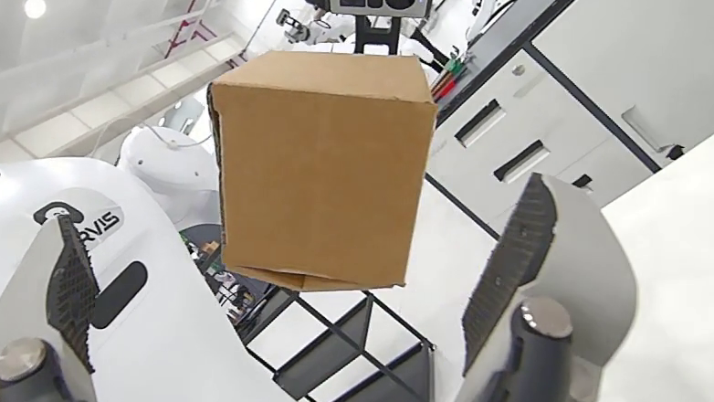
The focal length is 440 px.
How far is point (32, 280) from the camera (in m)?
0.10
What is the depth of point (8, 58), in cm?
479.0
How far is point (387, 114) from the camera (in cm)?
14.9
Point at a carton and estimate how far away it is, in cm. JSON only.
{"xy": [320, 168], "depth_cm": 16.2}
